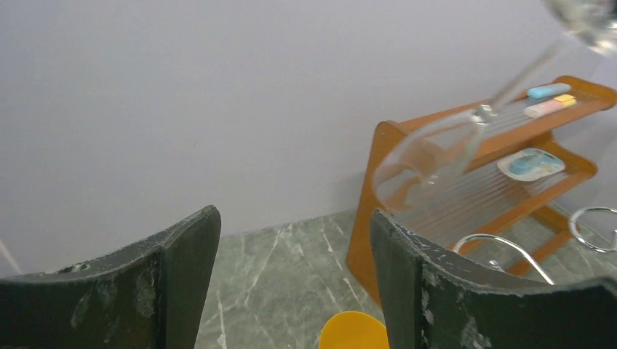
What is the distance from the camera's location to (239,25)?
1.402 feet

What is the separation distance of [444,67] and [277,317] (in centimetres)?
53.1

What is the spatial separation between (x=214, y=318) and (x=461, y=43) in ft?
2.081

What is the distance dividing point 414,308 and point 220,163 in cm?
49.3

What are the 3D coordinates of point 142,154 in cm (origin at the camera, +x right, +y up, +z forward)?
(-25.9, 3.4, 48.8)

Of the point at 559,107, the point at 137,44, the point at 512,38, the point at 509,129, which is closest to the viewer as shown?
the point at 137,44

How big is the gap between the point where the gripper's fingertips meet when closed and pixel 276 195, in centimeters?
47.6

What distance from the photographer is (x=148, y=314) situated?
3.22 inches

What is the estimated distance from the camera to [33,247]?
515 millimetres

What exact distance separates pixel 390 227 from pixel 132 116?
451 millimetres

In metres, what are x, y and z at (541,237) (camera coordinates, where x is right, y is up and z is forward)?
(0.514, -0.134, 0.681)

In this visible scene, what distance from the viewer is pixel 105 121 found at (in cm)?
44.1

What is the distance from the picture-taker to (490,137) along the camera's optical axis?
0.411 meters

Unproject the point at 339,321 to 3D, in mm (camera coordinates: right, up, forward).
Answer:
(35, -159, 341)

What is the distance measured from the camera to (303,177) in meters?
0.619

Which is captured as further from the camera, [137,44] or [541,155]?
[541,155]

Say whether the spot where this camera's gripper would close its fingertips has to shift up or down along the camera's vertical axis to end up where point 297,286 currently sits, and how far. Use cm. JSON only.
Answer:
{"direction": "down", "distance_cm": 17.5}

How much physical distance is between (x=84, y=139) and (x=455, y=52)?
629mm

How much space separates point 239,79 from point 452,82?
41.1cm

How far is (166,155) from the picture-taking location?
19.73 inches

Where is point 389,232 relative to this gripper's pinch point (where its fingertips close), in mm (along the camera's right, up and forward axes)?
(36, -3, -35)

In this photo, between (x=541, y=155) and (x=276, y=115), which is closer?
(x=276, y=115)

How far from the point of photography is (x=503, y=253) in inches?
25.14

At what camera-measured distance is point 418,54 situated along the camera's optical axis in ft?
1.791

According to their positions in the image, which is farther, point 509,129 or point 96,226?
point 96,226

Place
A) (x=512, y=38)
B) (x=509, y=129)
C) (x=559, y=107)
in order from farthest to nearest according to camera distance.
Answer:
1. (x=512, y=38)
2. (x=559, y=107)
3. (x=509, y=129)

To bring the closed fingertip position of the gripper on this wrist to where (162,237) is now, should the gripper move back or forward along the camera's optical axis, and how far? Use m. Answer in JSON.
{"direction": "back", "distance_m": 0.046}
